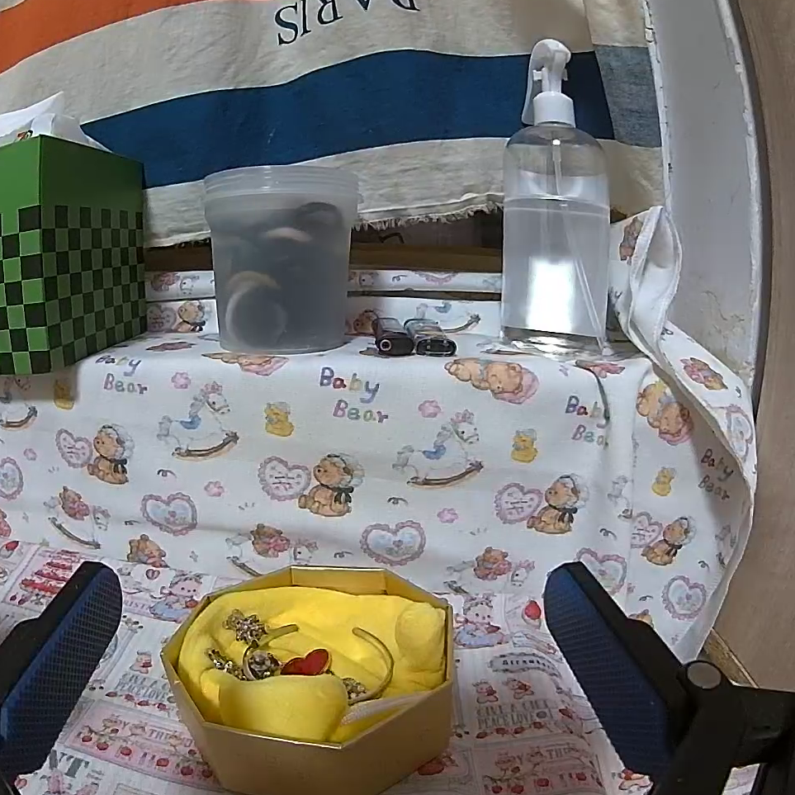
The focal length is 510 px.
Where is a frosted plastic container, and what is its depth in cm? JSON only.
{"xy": [281, 225], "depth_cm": 26.0}
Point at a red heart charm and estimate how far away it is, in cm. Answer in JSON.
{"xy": [304, 664], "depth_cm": 21.2}
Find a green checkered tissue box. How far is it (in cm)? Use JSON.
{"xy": [6, 258], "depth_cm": 22.7}
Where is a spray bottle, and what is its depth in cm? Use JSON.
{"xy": [556, 184], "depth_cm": 26.7}
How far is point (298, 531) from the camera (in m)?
0.287
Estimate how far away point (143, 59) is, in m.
0.285
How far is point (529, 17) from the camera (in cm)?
24.3
